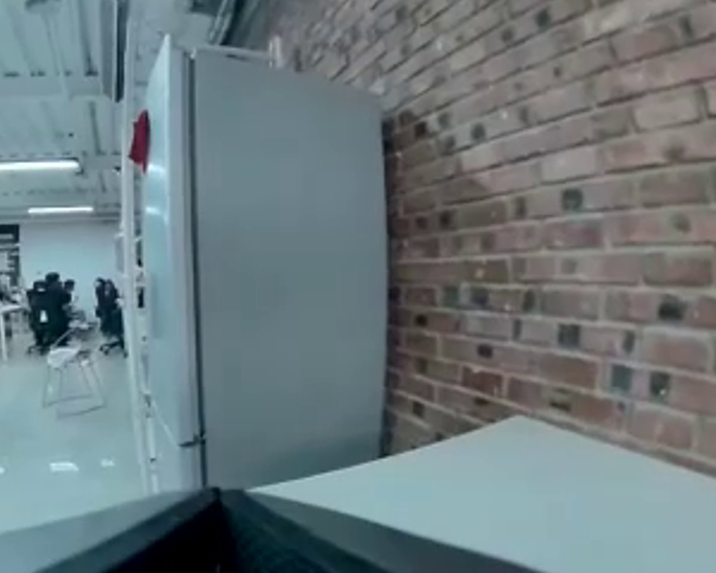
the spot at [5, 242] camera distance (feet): 9.8
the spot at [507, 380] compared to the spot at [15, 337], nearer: spot at [507, 380]
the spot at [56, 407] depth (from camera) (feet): 6.9
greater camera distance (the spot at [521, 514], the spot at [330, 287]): spot at [330, 287]
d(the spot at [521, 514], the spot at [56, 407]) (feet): 10.5
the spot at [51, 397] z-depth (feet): 7.5
